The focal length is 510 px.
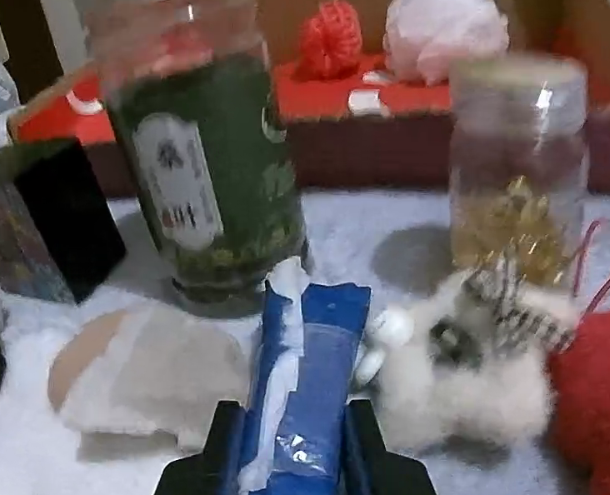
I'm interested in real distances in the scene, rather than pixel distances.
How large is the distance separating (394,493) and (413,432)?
41 millimetres

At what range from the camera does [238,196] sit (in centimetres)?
16.2

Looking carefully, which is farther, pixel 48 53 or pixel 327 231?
pixel 48 53

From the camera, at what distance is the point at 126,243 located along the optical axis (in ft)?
0.809

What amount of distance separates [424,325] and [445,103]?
0.219m

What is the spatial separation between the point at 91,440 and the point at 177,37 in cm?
12.5

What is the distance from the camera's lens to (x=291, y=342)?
4.98 inches

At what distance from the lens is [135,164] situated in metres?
0.159

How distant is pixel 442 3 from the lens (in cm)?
33.3

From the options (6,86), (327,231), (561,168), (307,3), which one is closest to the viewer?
(561,168)

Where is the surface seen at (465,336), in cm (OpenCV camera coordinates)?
(4.3, 2.3, 13.2)

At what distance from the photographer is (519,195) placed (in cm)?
13.6

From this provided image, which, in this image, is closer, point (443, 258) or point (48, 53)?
point (443, 258)

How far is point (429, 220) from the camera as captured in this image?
0.213 m

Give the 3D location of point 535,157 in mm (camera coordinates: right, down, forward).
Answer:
(63, -25, 129)

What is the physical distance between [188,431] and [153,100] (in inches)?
3.71

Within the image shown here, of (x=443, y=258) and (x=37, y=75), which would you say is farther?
(x=37, y=75)

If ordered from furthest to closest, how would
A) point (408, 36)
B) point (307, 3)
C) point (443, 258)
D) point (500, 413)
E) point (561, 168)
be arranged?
point (307, 3)
point (408, 36)
point (443, 258)
point (561, 168)
point (500, 413)

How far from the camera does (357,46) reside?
0.380 meters

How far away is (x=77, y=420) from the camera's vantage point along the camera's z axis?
121 mm

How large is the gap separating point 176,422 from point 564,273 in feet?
0.415

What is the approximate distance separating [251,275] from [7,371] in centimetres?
11.0

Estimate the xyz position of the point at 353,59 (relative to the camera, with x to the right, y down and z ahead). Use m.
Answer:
(0.039, -0.149, 0.387)
